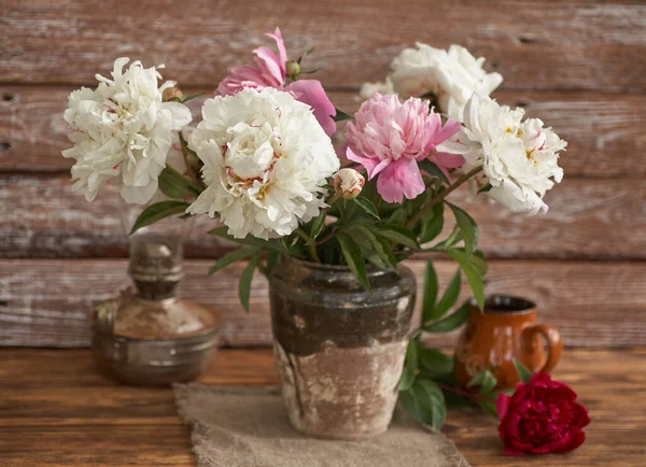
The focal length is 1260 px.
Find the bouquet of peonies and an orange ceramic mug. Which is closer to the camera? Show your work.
Bouquet of peonies: pixel (308, 180), depth: about 109.6 cm
Orange ceramic mug: pixel (505, 341), depth: about 138.7 cm
Depths: 109.6 < 138.7
Answer: bouquet of peonies
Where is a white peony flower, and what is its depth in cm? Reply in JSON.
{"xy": [262, 163], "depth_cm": 107.3}
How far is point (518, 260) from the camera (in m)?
1.622
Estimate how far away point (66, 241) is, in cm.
154.4
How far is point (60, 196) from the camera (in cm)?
153.5
